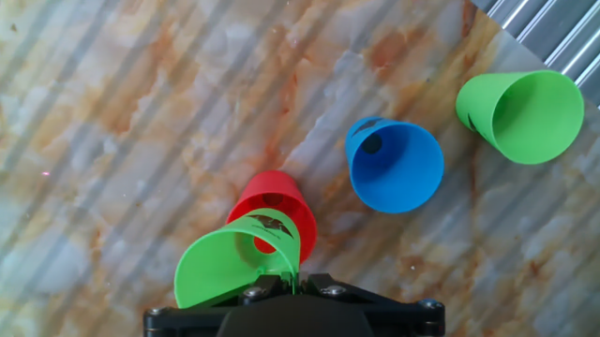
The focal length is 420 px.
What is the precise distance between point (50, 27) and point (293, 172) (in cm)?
25.6

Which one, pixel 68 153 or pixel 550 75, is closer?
pixel 550 75

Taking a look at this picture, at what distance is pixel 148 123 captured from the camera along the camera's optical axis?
15.92 inches

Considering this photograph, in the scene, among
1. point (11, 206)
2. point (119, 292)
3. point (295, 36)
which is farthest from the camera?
point (119, 292)

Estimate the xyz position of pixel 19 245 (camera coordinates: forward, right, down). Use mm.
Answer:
(429, -287, 82)

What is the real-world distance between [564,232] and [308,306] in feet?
1.473

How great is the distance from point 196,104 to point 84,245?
188mm

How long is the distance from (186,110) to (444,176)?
10.53 inches

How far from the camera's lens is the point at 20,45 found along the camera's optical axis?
37.9 cm

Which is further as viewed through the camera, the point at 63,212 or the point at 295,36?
the point at 63,212

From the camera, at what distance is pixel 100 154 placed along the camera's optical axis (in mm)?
410

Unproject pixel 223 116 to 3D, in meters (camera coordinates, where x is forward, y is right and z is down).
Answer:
(0.407, -0.076, -0.046)

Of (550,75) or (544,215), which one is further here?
(544,215)

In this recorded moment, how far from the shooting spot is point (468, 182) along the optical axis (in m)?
0.441

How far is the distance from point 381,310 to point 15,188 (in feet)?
1.373

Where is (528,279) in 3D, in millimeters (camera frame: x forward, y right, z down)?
(477, 253, 129)

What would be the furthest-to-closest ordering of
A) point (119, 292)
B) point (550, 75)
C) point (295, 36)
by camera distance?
point (119, 292) → point (295, 36) → point (550, 75)

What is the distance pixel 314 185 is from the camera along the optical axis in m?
0.432

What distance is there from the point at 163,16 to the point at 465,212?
356 millimetres

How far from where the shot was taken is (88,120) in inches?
15.75

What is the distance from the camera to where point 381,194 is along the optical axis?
37.2 centimetres

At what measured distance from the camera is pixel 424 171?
362 mm

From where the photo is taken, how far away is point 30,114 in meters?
0.396
